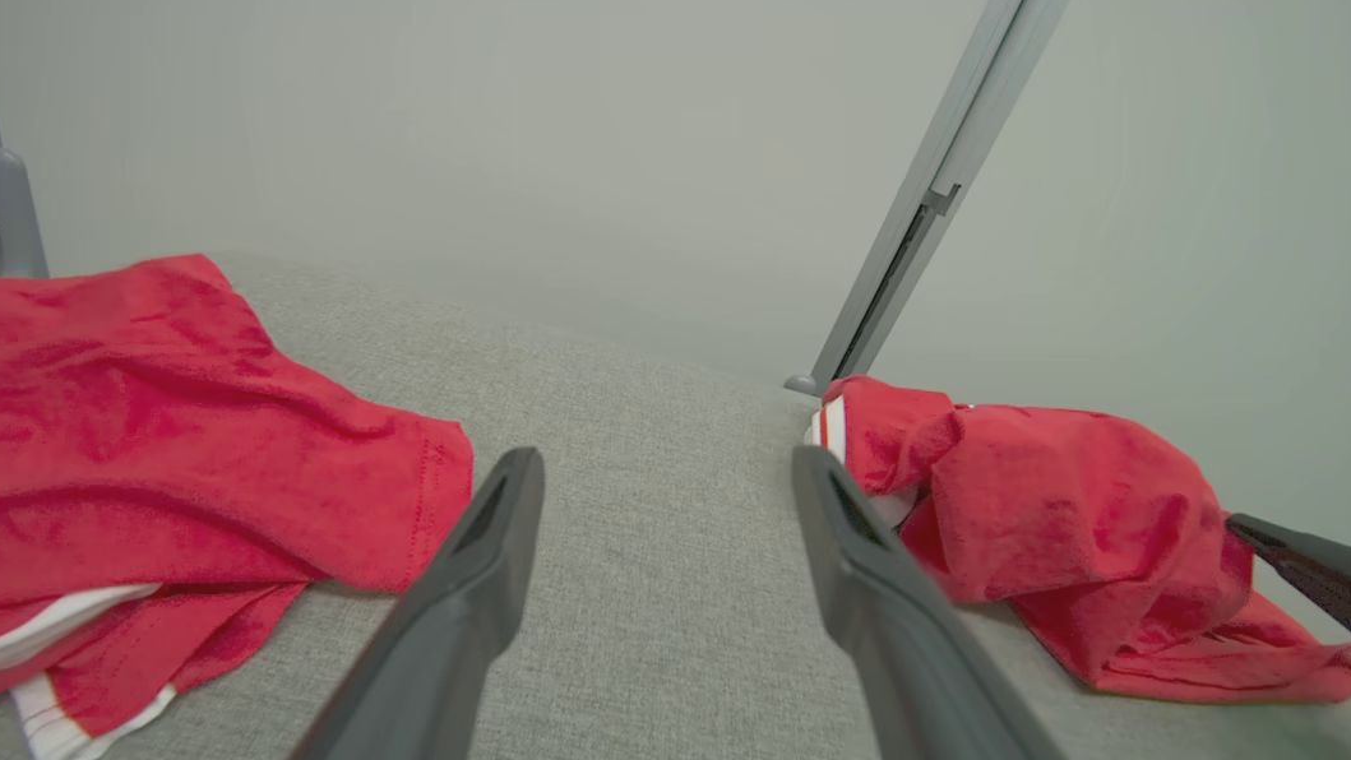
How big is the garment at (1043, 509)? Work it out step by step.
Actual size ≈ 29.5 cm
Endpoints: (841, 380), (1341, 701)
Size in the image = √((1341 − 841)² + (701 − 380)²) = 594 px
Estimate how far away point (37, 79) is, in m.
0.603
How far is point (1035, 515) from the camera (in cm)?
24.9
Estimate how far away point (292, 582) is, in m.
0.187
